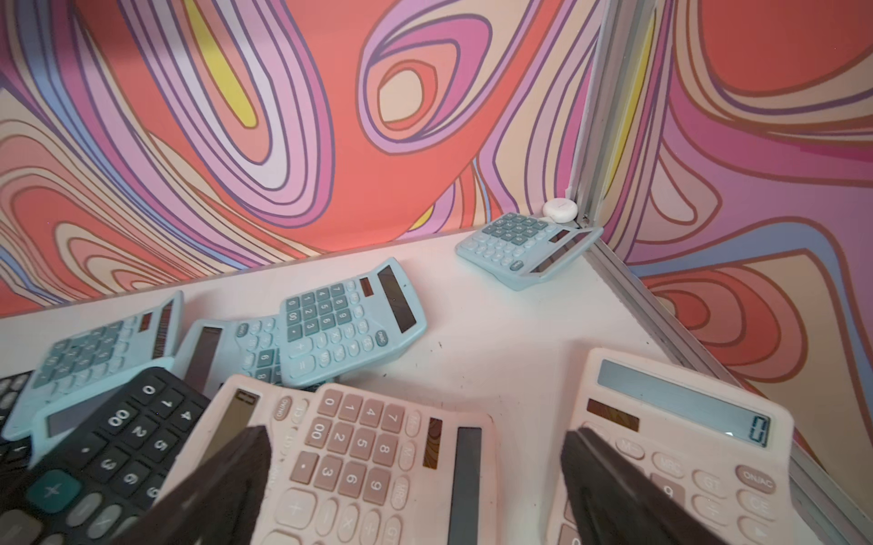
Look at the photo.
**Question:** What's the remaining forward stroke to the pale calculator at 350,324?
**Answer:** approx. 20.1 centimeters

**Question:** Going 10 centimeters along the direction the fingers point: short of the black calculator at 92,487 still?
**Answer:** no

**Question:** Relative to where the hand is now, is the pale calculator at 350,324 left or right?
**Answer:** left

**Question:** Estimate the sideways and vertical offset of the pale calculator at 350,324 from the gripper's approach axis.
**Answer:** 7.7 centimeters to the left / 10.1 centimeters down

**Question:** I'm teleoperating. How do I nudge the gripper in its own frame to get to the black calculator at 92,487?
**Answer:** 21.6 centimeters to the left / 11.8 centimeters down / 5.5 centimeters forward

